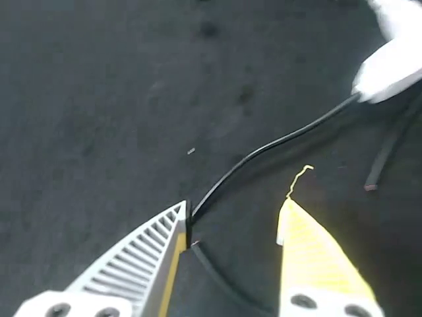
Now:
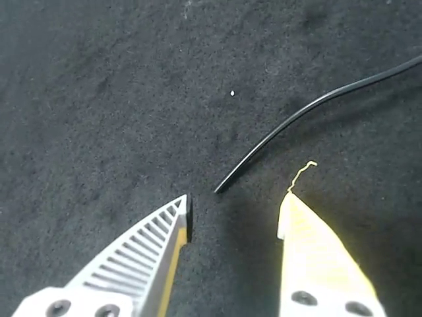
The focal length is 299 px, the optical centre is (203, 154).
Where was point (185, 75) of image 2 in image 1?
[155, 138]
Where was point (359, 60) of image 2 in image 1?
[281, 122]
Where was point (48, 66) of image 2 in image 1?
[42, 136]
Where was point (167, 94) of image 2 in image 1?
[142, 154]
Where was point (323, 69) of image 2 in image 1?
[256, 129]
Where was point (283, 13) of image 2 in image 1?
[225, 90]
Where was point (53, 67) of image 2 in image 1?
[47, 136]
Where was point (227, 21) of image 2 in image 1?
[185, 97]
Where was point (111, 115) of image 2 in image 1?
[97, 172]
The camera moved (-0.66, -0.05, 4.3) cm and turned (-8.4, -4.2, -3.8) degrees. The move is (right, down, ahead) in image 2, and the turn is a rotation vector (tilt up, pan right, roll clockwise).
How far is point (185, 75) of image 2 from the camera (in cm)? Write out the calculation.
Match in image 1: (155, 138)
Lens distortion: small
Corrected for the turn = (155, 138) rotated by (8.4, 4.2, 3.8) degrees = (179, 91)
Disparity in y = 91 − 75 = 16 px
Pixels from centre = 91 − 154 = -63 px
Depth = (focal length × move down − pixels from centre × move ahead) ÷ disparity = (299 × (-0.05) − (-63) × 4.3) ÷ 16 = (-14.95 − (-270.9)) ÷ 16 = 255.95 ÷ 16 = 16.0 cm
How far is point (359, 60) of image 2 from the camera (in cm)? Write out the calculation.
Match in image 1: (281, 122)
Lens distortion: small
Corrected for the turn = (281, 122) rotated by (8.4, 4.2, 3.8) degrees = (311, 82)
Disparity in x = 311 − 359 = -48 px
Pixels from centre = 311 − 203 = 108 px
Depth = (focal length × move right − pixels from centre × move ahead) ÷ disparity = (299 × (-0.66) − 108 × 4.3) ÷ (-48) = (-197.34 − 464.4) ÷ (-48) = -661.74 ÷ (-48) = 13.8 cm
